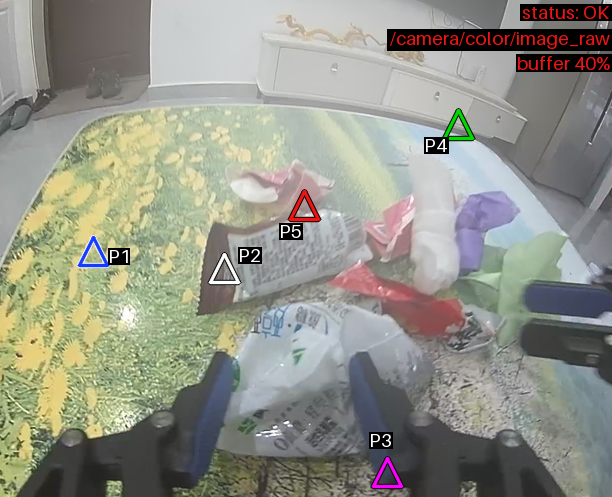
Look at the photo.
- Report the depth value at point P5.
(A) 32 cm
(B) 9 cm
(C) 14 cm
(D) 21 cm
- (D)
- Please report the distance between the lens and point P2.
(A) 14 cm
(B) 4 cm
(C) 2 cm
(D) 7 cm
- (A)
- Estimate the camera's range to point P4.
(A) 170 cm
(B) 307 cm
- (A)
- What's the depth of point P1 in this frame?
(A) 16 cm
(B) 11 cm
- (A)
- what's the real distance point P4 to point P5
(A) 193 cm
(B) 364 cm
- (A)
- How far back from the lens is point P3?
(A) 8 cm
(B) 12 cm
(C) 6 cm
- (C)
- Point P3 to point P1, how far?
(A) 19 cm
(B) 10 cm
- (A)
